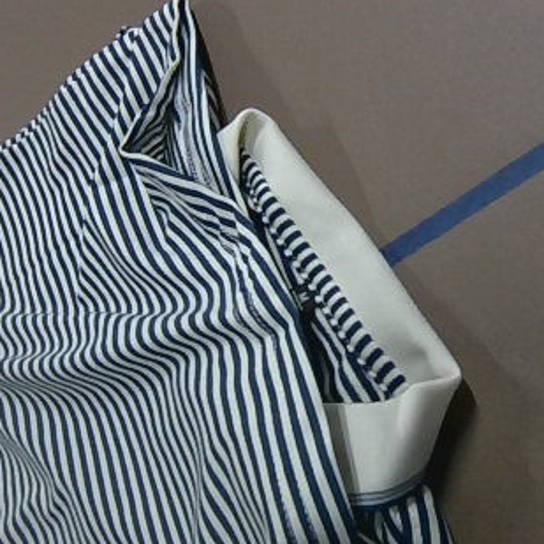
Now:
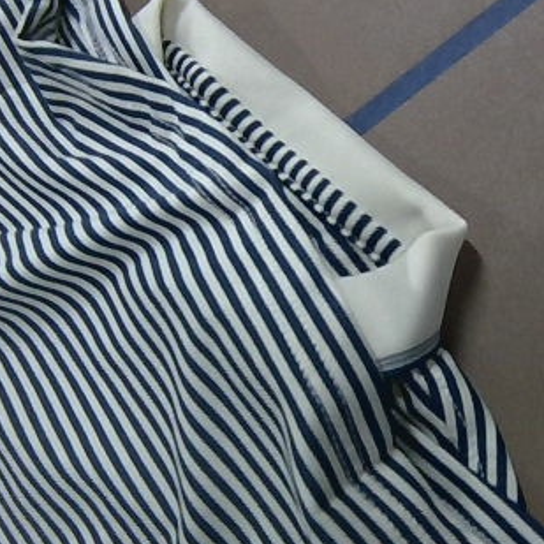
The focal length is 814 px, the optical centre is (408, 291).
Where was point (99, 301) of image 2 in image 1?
[158, 393]
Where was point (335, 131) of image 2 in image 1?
[369, 261]
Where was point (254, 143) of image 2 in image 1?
[300, 263]
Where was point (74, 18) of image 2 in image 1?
[177, 124]
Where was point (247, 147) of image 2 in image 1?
[293, 266]
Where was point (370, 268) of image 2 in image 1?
[379, 397]
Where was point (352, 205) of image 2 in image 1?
[369, 337]
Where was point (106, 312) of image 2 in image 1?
[162, 403]
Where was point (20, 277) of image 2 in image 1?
[108, 357]
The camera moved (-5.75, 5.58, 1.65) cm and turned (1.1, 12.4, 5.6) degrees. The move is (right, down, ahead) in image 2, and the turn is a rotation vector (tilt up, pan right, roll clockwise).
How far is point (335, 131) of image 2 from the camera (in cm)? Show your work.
In image 1: (369, 261)
Lens distortion: small
With the camera's turn undone = (369, 261) rotated by (-1.1, -12.4, -5.6) degrees = (186, 289)
Disparity in y = 289 - 131 = 158 px
Pixels from centre = 289 - 291 = -2 px
Depth = (focal length × move down - pixels from centre × move ahead) / disparity = (814 × 5.58 - (-2) × 1.65) / 158 = (4542.12 - (-3.3)) / 158 = 4545.42 / 158 = 28.8 cm
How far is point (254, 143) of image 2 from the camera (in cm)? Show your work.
In image 1: (300, 263)
Lens distortion: small
With the camera's turn undone = (300, 263) rotated by (-1.1, -12.4, -5.6) degrees = (111, 298)
Disparity in y = 298 - 143 = 155 px
Pixels from centre = 298 - 291 = 7 px
Depth = (focal length × move down - pixels from centre × move ahead) / disparity = (814 × 5.58 - 7 × 1.65) / 155 = (4542.12 - 11.55) / 155 = 4530.57 / 155 = 29.2 cm
